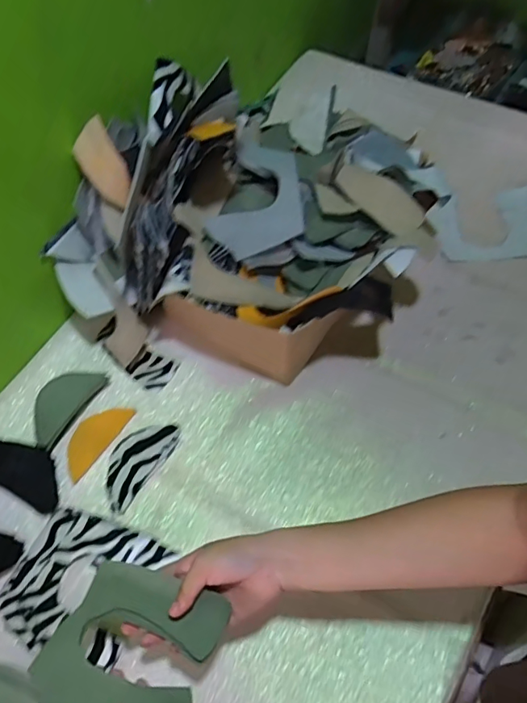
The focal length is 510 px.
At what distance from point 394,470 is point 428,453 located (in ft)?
0.147

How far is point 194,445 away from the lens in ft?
1.937

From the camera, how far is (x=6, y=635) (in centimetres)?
47.1

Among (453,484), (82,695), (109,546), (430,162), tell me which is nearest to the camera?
(82,695)

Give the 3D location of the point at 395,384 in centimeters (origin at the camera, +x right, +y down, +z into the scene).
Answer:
(15.3, 4.4, 64.0)

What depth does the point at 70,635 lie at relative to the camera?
39.2 cm

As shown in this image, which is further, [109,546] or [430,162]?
[430,162]

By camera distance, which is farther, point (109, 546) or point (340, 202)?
point (340, 202)

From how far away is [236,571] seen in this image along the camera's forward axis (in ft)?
1.340

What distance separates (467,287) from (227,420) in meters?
0.356

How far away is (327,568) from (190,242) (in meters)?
0.367

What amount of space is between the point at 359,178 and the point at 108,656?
1.924 feet

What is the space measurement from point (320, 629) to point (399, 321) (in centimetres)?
38.0

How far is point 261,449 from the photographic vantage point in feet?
1.950

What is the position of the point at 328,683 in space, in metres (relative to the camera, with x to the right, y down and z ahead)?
(0.061, 0.320, 0.473)

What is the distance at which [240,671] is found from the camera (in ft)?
1.550

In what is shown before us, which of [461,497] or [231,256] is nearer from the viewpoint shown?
[461,497]

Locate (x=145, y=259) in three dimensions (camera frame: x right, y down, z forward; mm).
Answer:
(-121, -90, 517)

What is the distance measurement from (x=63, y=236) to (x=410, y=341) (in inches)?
17.50

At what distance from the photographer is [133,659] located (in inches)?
18.20

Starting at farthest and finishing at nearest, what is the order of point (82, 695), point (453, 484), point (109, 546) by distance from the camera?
1. point (453, 484)
2. point (109, 546)
3. point (82, 695)

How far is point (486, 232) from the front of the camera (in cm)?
76.0

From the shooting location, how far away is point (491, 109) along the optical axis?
0.864 m
